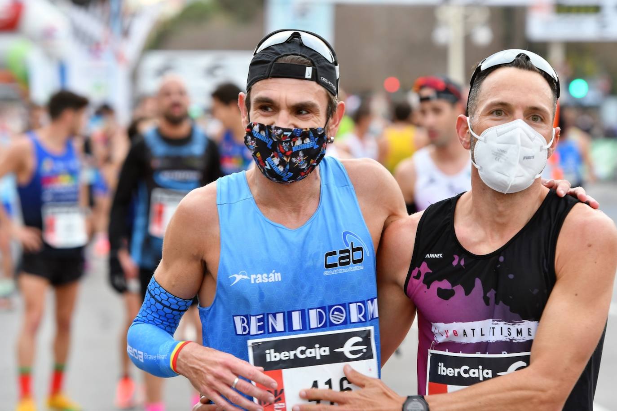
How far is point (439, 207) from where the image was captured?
279 centimetres

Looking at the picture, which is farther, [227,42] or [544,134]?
[227,42]

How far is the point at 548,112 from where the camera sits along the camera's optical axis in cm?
255

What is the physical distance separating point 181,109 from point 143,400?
229 centimetres

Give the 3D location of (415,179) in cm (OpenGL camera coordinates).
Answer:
(78, 19, -596)

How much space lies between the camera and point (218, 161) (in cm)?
615

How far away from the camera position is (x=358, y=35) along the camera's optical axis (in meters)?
51.0

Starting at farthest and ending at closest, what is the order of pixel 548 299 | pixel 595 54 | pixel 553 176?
pixel 595 54, pixel 553 176, pixel 548 299

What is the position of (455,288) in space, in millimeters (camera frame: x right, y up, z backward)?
(469, -264, -2600)

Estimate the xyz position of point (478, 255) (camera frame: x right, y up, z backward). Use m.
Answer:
(0.54, -0.16, -2.59)

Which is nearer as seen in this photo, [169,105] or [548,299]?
[548,299]

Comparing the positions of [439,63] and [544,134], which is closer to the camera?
[544,134]

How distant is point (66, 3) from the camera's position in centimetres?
2192

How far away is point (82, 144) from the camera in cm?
1352

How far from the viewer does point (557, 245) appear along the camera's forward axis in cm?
247

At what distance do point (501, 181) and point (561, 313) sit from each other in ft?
1.43

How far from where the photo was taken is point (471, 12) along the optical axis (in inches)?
1345

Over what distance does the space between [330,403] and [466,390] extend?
45 centimetres

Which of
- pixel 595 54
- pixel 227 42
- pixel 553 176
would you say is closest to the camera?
pixel 553 176

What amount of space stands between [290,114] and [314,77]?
15cm

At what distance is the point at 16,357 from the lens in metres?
6.15

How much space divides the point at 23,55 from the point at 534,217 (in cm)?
3173

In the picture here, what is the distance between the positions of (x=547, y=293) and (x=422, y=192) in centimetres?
339
